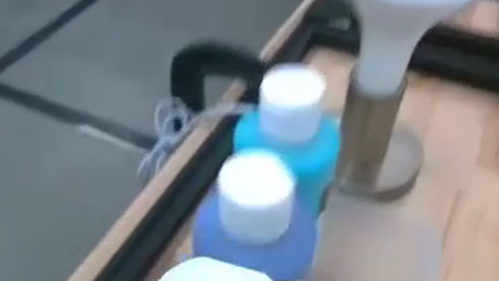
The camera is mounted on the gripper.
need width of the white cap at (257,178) 26 millimeters
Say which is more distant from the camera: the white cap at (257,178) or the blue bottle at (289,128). the blue bottle
